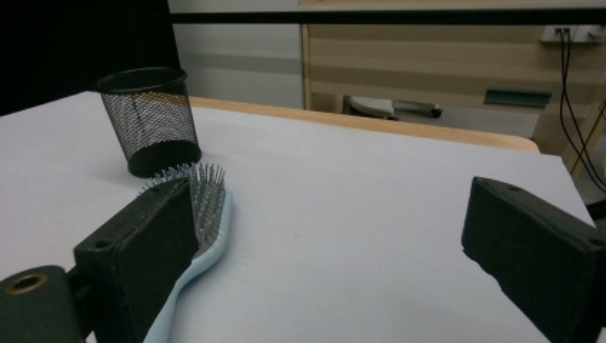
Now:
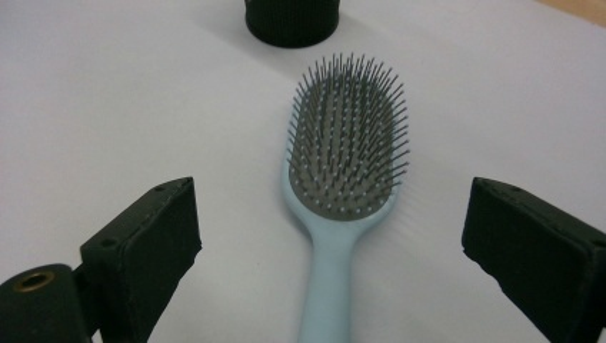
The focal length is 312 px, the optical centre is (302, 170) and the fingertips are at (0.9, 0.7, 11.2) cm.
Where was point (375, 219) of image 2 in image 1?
[201, 265]
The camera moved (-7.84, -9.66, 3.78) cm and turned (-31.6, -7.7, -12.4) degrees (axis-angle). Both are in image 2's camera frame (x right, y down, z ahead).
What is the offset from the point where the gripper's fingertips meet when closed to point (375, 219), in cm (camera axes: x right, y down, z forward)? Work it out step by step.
Same point in image 1: (201, 265)
Lens distortion: small
With the camera's turn undone = (201, 265) rotated by (31.6, 7.7, 12.4) degrees = (247, 70)
Disparity in y = 70 - 219 = -149 px
Pixels from centre = 70 - 170 = -100 px
Depth = (focal length * move down - pixels from centre * move ahead) / disparity = (312 * (-9.66) - (-100) * 3.78) / (-149) = (-3013.92 - (-378)) / (-149) = -2635.92 / (-149) = 17.7 cm
Right of the camera = (x - centre x) * depth / focal length = (375 - 302) * 17.7 / 312 = 4.1 cm
Down from the camera = (y - centre y) * depth / focal length = (219 - 170) * 17.7 / 312 = 2.8 cm
Offset = (right, down, depth) - fingertips = (4.1, 2.8, 17.7) - (0.9, 0.7, 11.2) = (3.2, 2.1, 6.5) cm
Between the fingers? no
